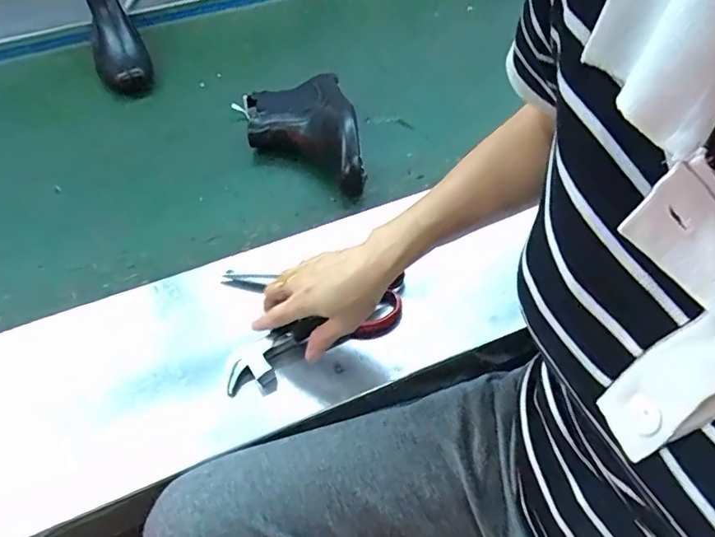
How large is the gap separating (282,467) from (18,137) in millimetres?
859

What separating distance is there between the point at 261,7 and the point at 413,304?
87.6cm

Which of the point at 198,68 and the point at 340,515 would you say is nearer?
the point at 340,515

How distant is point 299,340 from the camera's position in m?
0.527

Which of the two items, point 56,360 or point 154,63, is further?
point 154,63

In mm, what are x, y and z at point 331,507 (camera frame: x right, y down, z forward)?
(-21, 193, 424)

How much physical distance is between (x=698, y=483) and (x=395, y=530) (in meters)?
0.287

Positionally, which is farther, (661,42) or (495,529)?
(495,529)

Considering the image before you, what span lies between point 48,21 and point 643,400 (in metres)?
1.229

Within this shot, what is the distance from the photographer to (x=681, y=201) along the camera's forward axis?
0.615 feet

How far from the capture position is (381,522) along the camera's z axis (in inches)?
16.89

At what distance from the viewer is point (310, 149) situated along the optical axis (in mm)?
763

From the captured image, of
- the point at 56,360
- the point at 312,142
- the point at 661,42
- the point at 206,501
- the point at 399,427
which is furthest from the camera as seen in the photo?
the point at 312,142

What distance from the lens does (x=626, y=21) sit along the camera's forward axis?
20.6cm

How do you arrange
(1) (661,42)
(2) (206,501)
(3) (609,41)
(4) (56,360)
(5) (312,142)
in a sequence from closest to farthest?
(1) (661,42) → (3) (609,41) → (2) (206,501) → (4) (56,360) → (5) (312,142)

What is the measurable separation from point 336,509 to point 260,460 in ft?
0.242

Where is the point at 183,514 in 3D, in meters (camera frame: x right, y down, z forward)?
(-0.134, 0.189, 0.406)

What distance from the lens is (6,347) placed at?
1.876 ft

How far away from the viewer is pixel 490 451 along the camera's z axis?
0.451 m

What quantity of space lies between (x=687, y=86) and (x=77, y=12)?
3.947 feet

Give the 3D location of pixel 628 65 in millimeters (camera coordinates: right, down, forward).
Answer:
(110, -83, 213)

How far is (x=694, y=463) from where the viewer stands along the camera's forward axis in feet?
0.646

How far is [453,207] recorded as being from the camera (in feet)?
1.469
